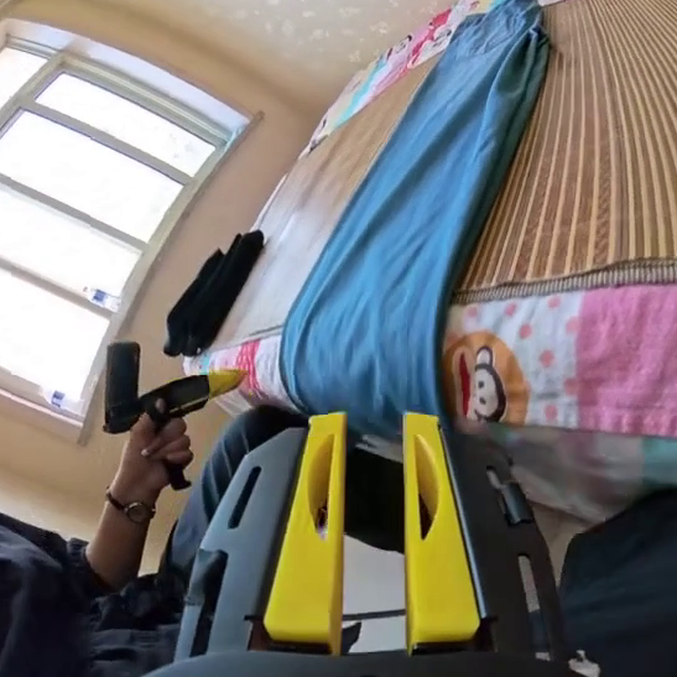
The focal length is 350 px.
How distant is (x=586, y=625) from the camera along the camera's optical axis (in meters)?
0.121

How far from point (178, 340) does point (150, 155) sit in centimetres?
135.9

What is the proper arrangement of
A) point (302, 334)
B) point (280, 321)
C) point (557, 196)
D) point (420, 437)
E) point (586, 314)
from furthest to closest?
point (280, 321), point (302, 334), point (557, 196), point (586, 314), point (420, 437)

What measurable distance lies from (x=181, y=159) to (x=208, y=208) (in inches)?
19.25

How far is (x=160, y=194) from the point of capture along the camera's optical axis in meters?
1.633

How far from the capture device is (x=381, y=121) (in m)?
0.663

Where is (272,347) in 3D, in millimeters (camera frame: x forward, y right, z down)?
(452, -85, 10)

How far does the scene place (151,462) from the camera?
0.377 meters

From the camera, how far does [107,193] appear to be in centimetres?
148.8

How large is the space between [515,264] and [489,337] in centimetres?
5.1

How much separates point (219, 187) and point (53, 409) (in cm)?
122.8

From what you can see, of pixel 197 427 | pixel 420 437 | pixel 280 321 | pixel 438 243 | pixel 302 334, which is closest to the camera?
pixel 420 437

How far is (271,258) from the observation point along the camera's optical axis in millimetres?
757

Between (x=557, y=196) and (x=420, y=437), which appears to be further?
(x=557, y=196)

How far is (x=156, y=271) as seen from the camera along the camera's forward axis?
56.11 inches

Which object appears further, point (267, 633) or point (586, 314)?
point (586, 314)

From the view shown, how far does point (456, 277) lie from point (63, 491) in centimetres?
168.1

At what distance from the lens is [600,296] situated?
14.0 centimetres

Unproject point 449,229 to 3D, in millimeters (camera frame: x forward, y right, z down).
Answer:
(252, 81, -84)

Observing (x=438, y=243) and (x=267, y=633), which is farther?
(x=438, y=243)

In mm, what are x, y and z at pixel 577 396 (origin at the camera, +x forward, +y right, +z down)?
(145, 117, 23)

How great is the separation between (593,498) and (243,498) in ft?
0.808

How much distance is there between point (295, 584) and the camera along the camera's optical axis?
0.188 ft
